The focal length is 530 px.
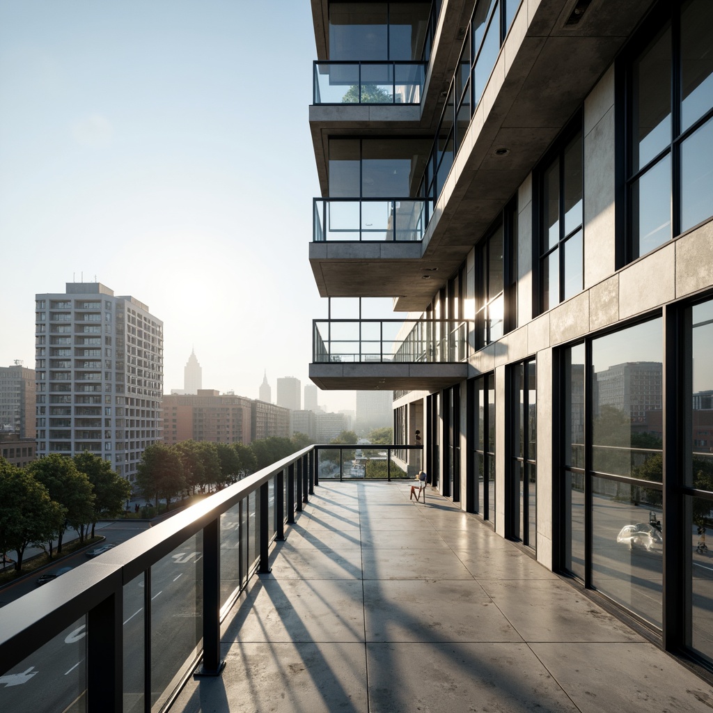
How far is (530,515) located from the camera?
9523mm

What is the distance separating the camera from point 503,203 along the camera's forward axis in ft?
35.8

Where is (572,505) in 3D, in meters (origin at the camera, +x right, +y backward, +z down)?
(3.19, -7.80, 2.21)

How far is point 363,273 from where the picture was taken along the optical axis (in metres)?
15.7

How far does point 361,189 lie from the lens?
15.3 metres

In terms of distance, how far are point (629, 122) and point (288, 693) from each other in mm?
7111

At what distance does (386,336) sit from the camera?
1434 cm

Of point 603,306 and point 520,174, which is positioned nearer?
point 603,306

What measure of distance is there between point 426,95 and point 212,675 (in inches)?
542

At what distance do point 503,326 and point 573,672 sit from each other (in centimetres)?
735

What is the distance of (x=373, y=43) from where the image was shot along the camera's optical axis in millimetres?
15531

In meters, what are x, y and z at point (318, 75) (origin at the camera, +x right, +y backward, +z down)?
(-1.06, -14.82, -7.88)

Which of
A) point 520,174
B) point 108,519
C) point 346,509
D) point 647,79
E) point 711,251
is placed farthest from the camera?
point 108,519

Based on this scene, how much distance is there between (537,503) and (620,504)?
2.50 m

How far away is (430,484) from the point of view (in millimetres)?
20250

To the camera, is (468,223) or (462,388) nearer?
(468,223)

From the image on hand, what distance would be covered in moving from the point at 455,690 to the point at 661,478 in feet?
10.0

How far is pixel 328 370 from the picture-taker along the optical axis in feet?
46.5

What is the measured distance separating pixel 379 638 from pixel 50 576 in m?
46.3

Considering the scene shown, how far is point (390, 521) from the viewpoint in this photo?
40.3 ft

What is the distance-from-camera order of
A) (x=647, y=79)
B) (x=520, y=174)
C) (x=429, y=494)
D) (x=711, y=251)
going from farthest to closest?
(x=429, y=494), (x=520, y=174), (x=647, y=79), (x=711, y=251)

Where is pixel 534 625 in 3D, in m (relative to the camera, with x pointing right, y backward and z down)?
(2.00, -5.95, 3.03)

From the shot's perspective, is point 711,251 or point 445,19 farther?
point 445,19
